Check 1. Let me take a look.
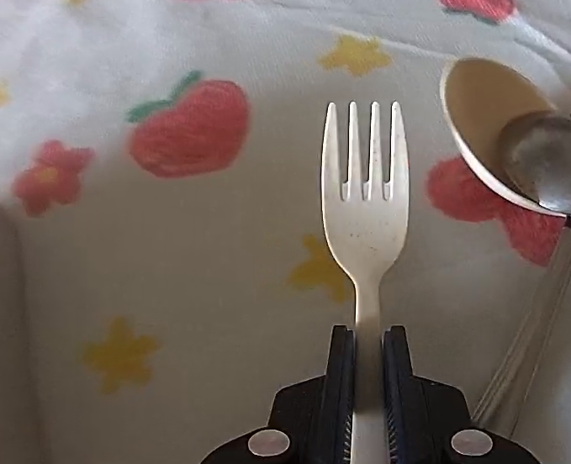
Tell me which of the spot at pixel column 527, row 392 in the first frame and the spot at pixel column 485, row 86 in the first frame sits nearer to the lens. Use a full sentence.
Of the spot at pixel column 527, row 392 in the first frame and the spot at pixel column 485, row 86 in the first frame, the camera is closer to the spot at pixel column 527, row 392 in the first frame.
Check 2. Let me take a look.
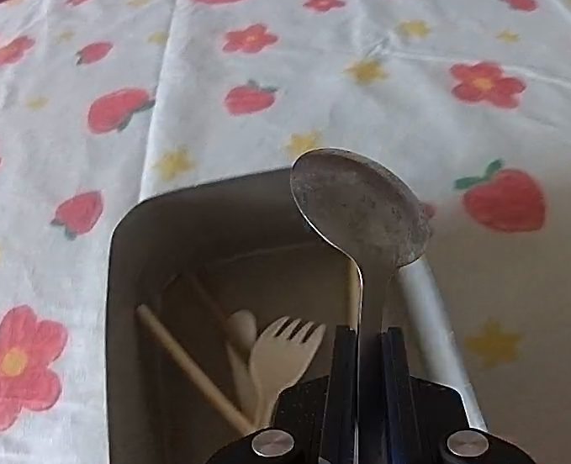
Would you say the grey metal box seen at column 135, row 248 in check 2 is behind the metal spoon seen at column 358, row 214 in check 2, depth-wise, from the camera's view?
yes
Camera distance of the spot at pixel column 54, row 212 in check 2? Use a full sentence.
The spot at pixel column 54, row 212 in check 2 has a depth from the camera of 12 inches.
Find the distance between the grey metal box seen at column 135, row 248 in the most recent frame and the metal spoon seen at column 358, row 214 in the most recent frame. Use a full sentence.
The straight-line distance between the grey metal box seen at column 135, row 248 in the most recent frame and the metal spoon seen at column 358, row 214 in the most recent frame is 5 inches.
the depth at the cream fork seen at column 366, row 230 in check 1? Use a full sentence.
Along the camera's viewing axis, the cream fork seen at column 366, row 230 in check 1 is 6 inches out.
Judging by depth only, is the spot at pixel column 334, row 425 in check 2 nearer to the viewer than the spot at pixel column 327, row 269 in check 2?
yes
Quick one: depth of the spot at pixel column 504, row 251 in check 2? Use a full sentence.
The scene depth at the spot at pixel column 504, row 251 in check 2 is 10 inches.
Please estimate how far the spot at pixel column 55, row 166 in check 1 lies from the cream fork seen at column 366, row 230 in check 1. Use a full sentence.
The segment joining the spot at pixel column 55, row 166 in check 1 and the cream fork seen at column 366, row 230 in check 1 has a length of 5 inches.
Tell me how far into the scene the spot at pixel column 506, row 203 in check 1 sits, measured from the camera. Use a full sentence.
The spot at pixel column 506, row 203 in check 1 has a depth from the camera of 6 inches.
